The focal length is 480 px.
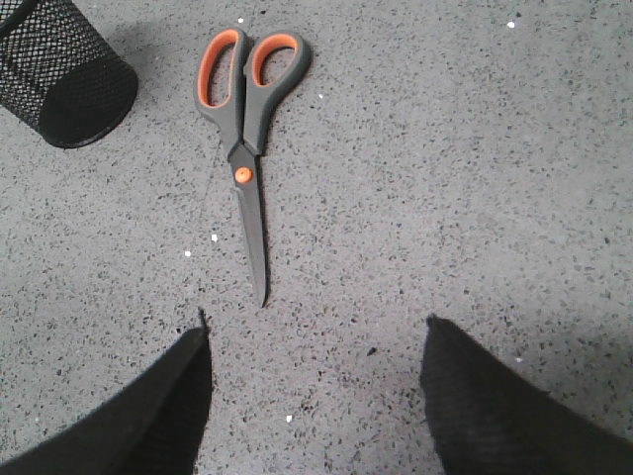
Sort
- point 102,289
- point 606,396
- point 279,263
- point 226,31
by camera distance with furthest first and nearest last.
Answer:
point 226,31
point 102,289
point 279,263
point 606,396

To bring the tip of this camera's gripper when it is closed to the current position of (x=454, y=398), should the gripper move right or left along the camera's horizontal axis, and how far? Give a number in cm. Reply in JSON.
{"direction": "right", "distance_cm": 2.5}

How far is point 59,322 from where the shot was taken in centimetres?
28.5

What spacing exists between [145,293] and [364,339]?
0.130m

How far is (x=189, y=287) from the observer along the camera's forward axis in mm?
272

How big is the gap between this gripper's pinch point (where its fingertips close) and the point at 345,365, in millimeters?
119

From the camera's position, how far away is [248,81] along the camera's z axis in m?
0.314

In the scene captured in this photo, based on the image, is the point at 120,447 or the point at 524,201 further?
the point at 524,201

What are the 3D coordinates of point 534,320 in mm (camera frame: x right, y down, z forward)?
(96, 41, 218)

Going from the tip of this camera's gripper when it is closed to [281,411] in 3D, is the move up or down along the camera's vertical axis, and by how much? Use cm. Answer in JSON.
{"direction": "down", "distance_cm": 5.5}

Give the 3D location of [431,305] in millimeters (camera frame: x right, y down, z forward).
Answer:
(53, 37, 232)

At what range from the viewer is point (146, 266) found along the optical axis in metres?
0.285

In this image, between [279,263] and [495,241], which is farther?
[279,263]

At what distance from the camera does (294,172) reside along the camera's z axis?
28.7cm

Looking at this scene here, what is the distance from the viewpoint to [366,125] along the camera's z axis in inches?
11.35

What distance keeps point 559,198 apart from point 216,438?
20.2 cm

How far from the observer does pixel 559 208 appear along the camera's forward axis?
23.6 cm

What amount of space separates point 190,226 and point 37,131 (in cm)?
14.4

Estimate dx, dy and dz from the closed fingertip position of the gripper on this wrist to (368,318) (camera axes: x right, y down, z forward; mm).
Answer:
(23, 13, 120)

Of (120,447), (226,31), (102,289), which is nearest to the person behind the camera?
(120,447)

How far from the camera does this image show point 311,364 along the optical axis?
236mm

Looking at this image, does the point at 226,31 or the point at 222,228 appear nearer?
the point at 222,228

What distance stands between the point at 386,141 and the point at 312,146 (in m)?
0.045

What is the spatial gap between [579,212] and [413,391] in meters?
0.116

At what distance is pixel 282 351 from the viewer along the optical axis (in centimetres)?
24.2

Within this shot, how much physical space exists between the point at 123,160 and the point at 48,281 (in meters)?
0.090

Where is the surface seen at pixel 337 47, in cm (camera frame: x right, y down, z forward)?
(1.2, -11.9, 32.2)
